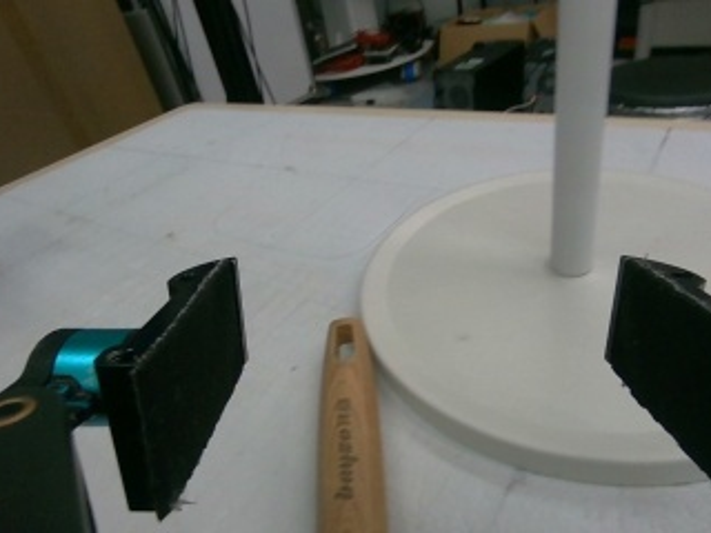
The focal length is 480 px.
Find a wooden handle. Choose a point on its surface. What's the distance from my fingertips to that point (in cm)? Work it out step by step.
Where the fingertips would meet: at (413, 294), depth ≈ 11.2 cm
Wooden handle: at (349, 438), depth ≈ 17.2 cm
Forward = object depth − fingertip depth = 17.2 − 11.2 = 6.0 cm
Right of the fingertips ≈ -1.8 cm
Down from the fingertips ≈ 5.5 cm
Distance = √(forward² + right² + down²) = √(6.0² + (-1.8)² + 5.5²) = 8.3 cm
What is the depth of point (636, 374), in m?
0.093
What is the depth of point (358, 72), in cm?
252.9
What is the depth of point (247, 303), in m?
0.277
